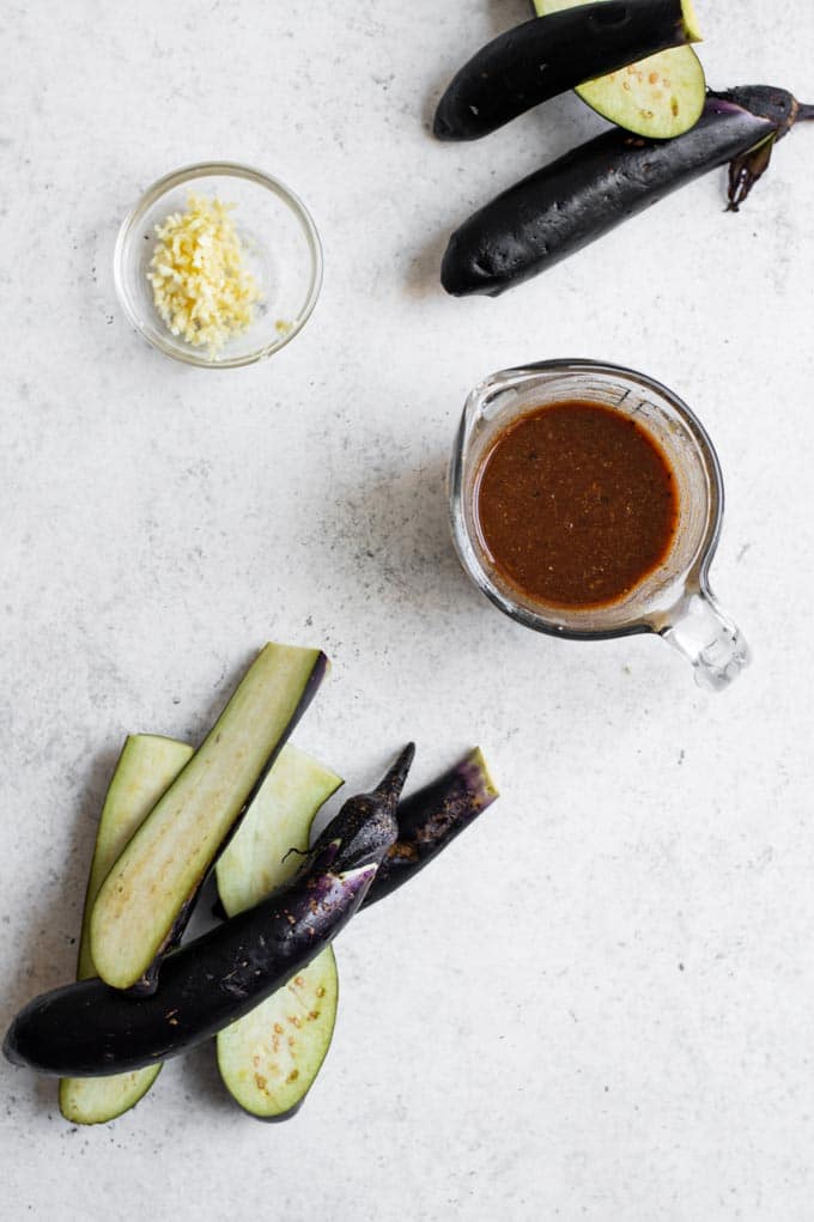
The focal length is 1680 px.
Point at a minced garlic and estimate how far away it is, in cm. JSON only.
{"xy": [201, 275], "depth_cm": 59.5}
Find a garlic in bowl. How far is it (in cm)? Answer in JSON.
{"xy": [219, 265], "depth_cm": 60.0}
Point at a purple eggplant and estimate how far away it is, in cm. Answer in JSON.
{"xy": [432, 821], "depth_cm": 61.1}
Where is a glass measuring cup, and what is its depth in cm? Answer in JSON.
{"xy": [691, 543], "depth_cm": 58.6}
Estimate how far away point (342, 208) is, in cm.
62.0
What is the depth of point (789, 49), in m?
0.629
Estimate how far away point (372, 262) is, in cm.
62.0
